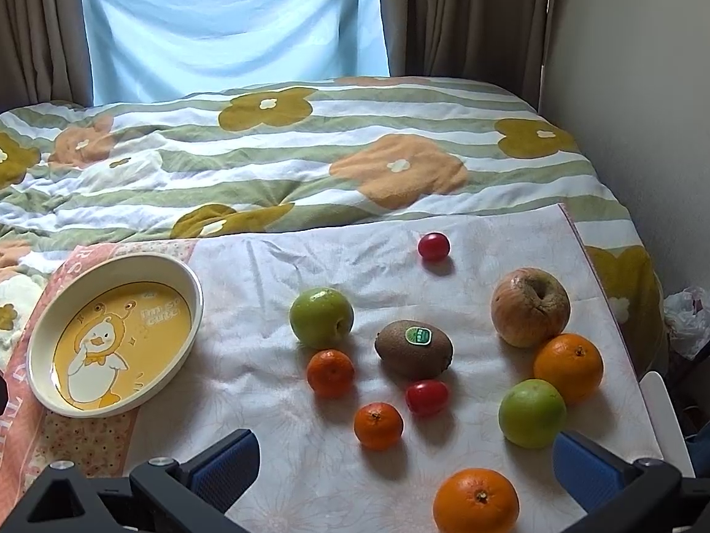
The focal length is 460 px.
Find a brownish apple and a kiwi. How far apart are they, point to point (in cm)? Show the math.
Brownish apple: pixel (529, 307), depth ≈ 36.9 cm
Kiwi: pixel (413, 347), depth ≈ 36.6 cm
Difference across the image ≈ 10.2 cm
Depth difference = 36.9 − 36.6 = 0.3 cm
Straight-line distance = √(difference across the image² + depth difference²) = √(10.2² + 0.3²) = 10.2 cm
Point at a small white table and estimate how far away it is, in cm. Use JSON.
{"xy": [658, 405], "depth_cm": 34.4}
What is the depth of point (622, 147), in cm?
104.4
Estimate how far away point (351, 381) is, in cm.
36.4
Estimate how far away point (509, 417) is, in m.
0.336
